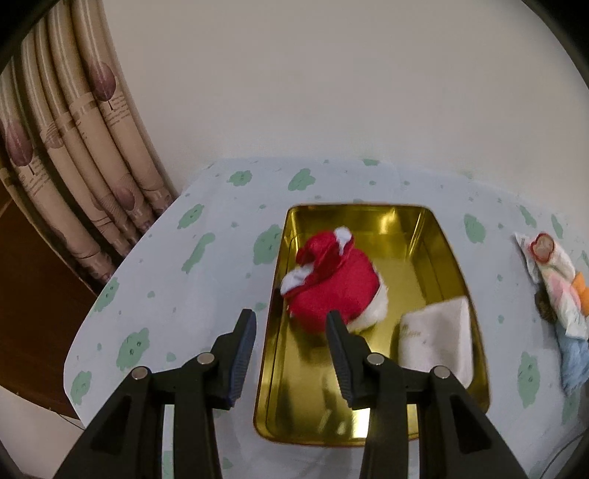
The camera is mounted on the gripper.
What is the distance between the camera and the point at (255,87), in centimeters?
~37.1 cm
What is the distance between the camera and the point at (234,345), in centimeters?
~8.2 cm
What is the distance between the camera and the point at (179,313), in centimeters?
~22.5 cm
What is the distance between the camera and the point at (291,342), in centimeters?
~19.6 cm
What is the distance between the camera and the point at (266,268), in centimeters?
~26.8 cm
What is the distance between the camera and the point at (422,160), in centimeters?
~37.6 cm
